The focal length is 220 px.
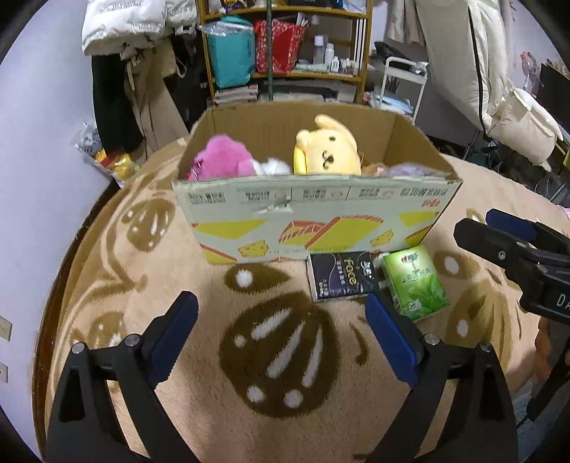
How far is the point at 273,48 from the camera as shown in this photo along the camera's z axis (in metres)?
0.66

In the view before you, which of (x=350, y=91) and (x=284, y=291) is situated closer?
(x=284, y=291)

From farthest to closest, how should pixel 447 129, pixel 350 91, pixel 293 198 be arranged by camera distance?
pixel 447 129 → pixel 350 91 → pixel 293 198

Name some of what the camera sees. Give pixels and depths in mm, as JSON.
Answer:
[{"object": "dark tissue pack", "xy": [340, 276], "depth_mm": 197}, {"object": "tan patterned blanket", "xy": [285, 410], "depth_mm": 143}, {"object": "pink plush", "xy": [223, 160], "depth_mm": 139}, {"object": "yellow plush", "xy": [328, 153], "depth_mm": 190}, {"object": "green tissue pack", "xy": [415, 283], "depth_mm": 179}, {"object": "open cardboard box", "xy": [314, 221], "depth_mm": 173}]

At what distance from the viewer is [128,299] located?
0.20 m

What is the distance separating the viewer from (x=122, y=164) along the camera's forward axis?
77.0 centimetres

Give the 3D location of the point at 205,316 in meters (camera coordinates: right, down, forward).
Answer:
(-0.075, 0.082, 0.193)

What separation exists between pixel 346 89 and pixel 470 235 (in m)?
1.04

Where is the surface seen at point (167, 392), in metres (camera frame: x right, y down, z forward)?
(-0.107, 0.150, 0.143)

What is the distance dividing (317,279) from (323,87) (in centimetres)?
100.1

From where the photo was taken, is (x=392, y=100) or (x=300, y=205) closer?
(x=300, y=205)

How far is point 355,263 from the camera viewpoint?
0.20m

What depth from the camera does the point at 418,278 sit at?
181 millimetres

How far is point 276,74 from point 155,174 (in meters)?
0.73

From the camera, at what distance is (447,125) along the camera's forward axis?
3.435ft

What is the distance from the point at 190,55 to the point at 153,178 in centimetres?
87.6

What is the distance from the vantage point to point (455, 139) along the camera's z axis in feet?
3.61

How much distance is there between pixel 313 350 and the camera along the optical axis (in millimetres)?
177
